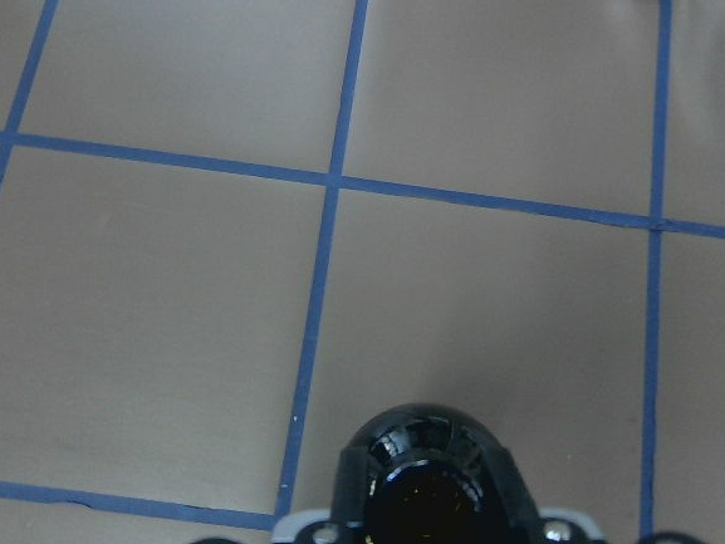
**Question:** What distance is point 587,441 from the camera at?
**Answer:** 15.5 inches

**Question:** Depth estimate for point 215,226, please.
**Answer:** 16.7 inches

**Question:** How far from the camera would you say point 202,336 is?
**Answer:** 15.9 inches

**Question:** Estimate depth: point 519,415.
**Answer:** 15.7 inches

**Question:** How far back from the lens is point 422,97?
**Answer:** 17.8 inches

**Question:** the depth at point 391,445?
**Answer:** 6.4 inches

